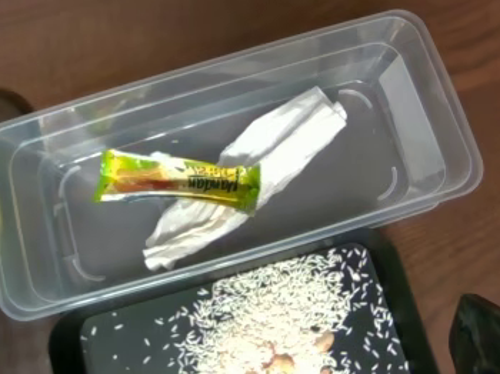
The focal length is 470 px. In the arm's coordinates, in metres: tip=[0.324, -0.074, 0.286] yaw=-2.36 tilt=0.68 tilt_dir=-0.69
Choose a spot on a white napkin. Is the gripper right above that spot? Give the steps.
White napkin: at (285, 137)
Going straight down, the gripper lands at: (244, 293)
Gap right in the picture ≈ 0.035 m
Gap up in the picture ≈ 0.123 m
Picture right, in the arm's axes = (cos(yaw), sin(yaw)) = (cos(-2.36), sin(-2.36)) = (-0.710, -0.704)
Picture up, in the arm's axes = (-sin(yaw), cos(yaw)) = (0.704, -0.710)
Move = gap right × picture right + gap up × picture up = 0.035 × (-0.710, -0.704) + 0.123 × (0.704, -0.710) = (0.062, -0.112) m
Goal = tip + move = (0.324, -0.074) + (0.062, -0.112) = (0.386, -0.186) m
Length of the move = √(0.062² + (-0.112)²) = 0.128 m
Lined up (within 0.02 m)? 0.128 ≥ 0.02, so no
